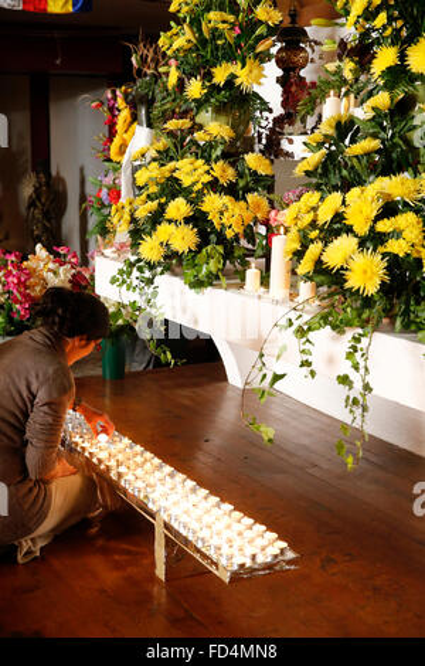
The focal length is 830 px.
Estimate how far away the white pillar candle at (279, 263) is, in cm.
266.8
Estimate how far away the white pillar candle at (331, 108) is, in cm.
274.4
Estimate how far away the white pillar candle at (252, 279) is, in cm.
278.8
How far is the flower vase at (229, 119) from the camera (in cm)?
290.4
